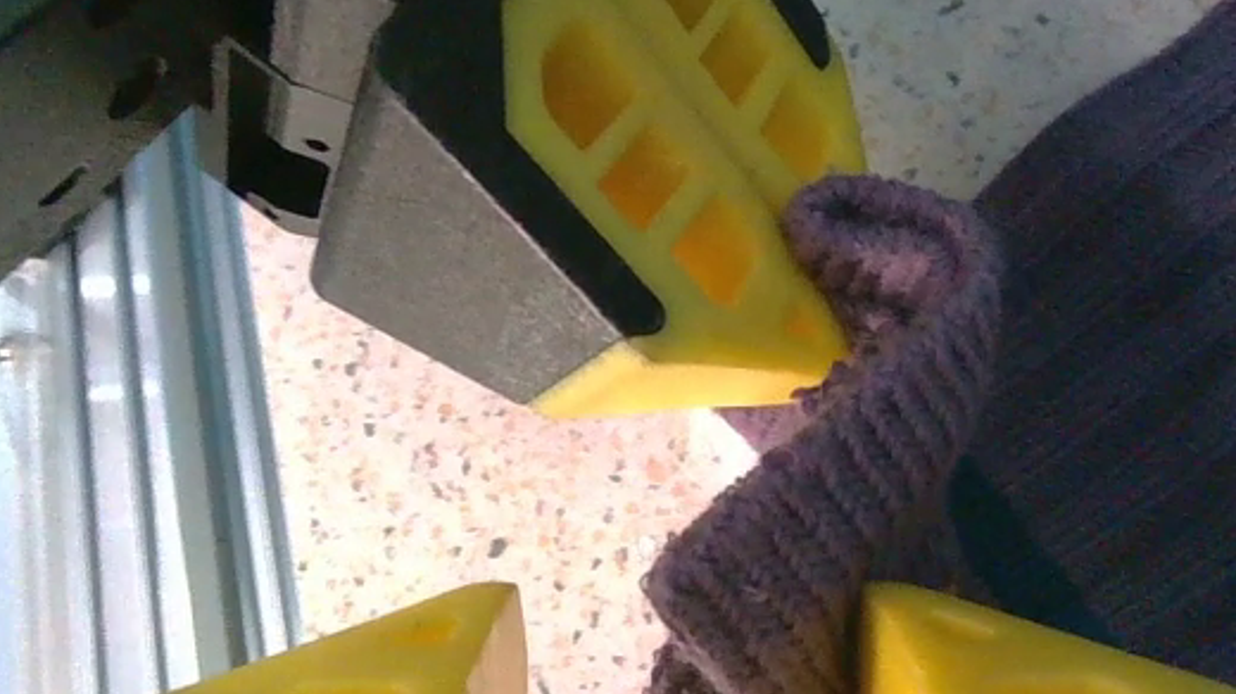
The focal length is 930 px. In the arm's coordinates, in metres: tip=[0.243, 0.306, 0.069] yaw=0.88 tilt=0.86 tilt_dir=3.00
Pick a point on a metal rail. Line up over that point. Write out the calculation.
Metal rail: at (136, 490)
Going straight down, the gripper lands at: (687, 630)
Gap right in the picture: about -0.216 m
Gap up in the picture: about 0.018 m
Picture right, in the arm's axes = (cos(yaw), sin(yaw)) = (cos(0.88), sin(0.88)) = (0.637, 0.771)
Picture up, in the arm's axes = (-sin(yaw), cos(yaw)) = (-0.771, 0.637)
Move = gap right * picture right + gap up * picture up = -0.216 * (0.637, 0.771) + 0.018 * (-0.771, 0.637) = (-0.151, -0.155) m
Target = tip + move = (0.243, 0.306) + (-0.151, -0.155) = (0.092, 0.151) m
Distance to move = sqrt((-0.151)^2 + (-0.155)^2) = 0.216 m
Lined up to begin with (within 0.02 m)? 0.216 >= 0.02, so no
